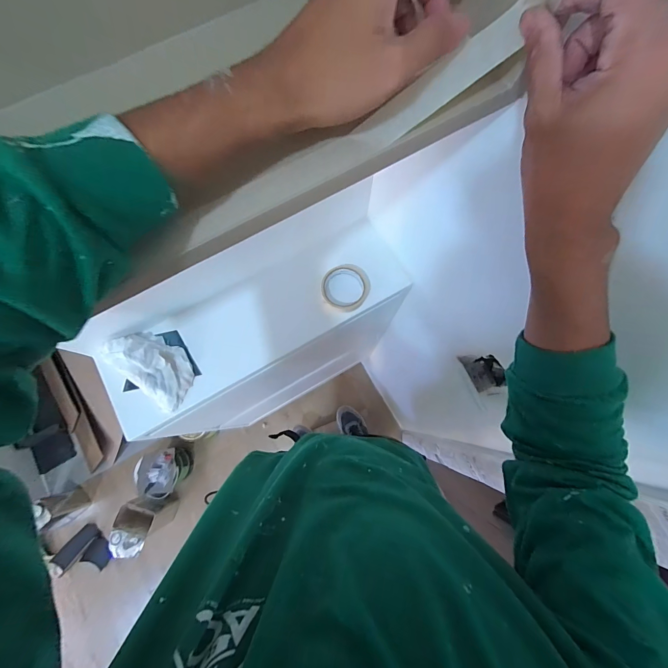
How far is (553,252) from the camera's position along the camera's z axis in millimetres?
228

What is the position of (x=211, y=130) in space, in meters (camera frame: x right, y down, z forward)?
(-0.066, -0.109, 0.176)

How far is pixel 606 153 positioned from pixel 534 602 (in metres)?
0.290

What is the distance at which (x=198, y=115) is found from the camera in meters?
0.172

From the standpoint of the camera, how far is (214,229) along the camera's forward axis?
0.235 metres

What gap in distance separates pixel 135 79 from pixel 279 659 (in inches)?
16.85

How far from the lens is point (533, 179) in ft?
0.699

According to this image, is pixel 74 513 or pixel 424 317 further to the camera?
pixel 74 513

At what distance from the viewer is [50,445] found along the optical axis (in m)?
1.582

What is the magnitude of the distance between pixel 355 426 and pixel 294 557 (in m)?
1.214

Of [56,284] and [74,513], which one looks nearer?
[56,284]

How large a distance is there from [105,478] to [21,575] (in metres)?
1.774

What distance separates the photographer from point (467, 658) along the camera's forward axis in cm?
18.2

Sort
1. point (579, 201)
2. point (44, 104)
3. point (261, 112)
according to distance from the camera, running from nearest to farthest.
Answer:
point (261, 112) → point (579, 201) → point (44, 104)

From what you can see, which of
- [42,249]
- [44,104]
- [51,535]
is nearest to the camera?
[42,249]

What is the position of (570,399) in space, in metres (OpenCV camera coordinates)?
(0.198, 0.055, 0.274)

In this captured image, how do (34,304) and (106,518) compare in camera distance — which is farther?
(106,518)

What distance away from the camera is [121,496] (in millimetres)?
1597

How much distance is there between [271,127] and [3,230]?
14.1 centimetres

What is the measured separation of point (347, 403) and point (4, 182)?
5.356ft

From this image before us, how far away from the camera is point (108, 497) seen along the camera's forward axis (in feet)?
5.140

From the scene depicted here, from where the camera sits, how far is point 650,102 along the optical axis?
0.560ft

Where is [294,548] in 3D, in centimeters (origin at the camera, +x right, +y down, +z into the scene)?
(-3.3, 17.6, 26.9)
